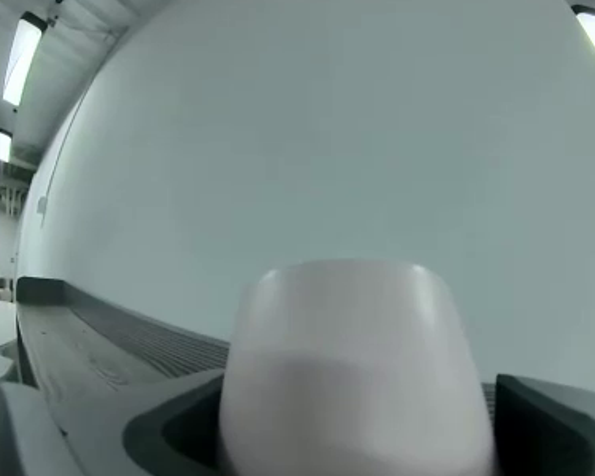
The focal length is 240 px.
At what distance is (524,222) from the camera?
0.12 metres

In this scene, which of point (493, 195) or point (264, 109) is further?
point (264, 109)

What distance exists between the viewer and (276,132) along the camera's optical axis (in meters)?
0.24

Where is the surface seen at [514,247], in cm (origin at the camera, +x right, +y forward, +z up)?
(15.1, 12.5, -0.4)

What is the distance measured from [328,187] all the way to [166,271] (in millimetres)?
221

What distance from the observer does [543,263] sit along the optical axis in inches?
4.45

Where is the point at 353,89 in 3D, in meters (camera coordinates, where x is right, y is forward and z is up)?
(0.047, 0.210, 0.144)

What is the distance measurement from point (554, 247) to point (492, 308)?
0.220 ft

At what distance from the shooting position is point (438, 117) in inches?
6.52

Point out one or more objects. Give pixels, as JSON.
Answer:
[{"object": "cup", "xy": [360, 438]}]

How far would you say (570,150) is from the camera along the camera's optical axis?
107 millimetres

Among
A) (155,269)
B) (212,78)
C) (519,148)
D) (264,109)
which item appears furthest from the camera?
(212,78)

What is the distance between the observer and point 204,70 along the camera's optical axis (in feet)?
1.20

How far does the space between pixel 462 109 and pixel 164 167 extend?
371 mm

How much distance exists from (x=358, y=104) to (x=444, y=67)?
0.09 meters

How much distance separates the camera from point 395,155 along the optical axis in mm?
177

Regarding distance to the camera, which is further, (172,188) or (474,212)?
(172,188)

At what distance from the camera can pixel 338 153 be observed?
0.20 metres
